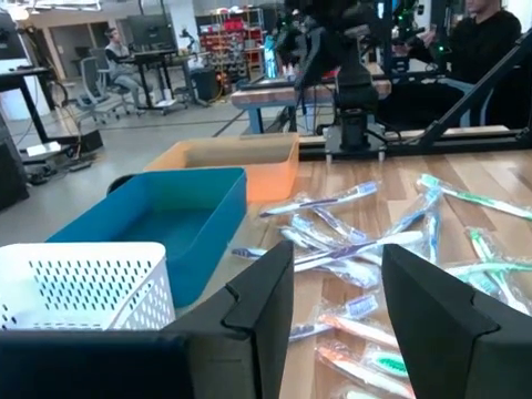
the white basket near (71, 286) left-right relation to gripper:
Left.
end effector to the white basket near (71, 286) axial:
0.220 m.
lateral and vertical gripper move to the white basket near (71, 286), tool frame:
0.254 m left / 0.152 m down.
